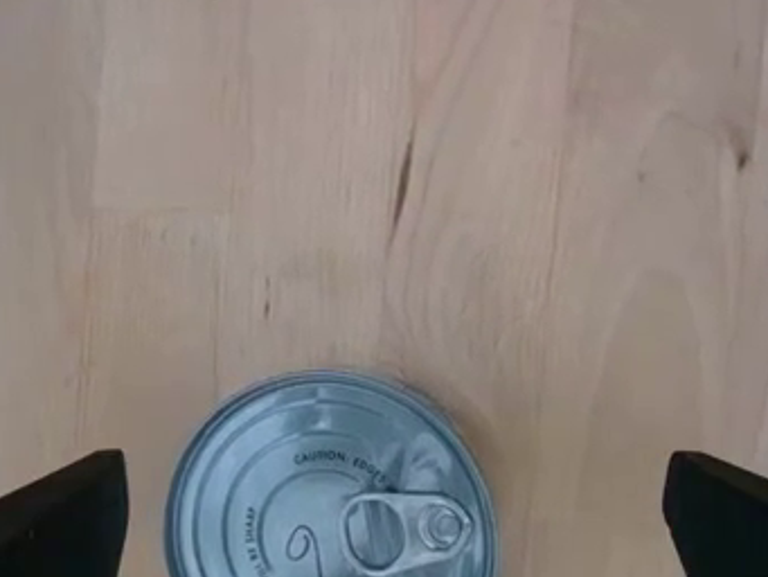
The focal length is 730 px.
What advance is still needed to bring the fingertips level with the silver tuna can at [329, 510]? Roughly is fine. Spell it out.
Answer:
six centimetres
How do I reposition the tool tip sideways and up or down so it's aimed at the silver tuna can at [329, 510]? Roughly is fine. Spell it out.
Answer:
left: one centimetre, down: four centimetres
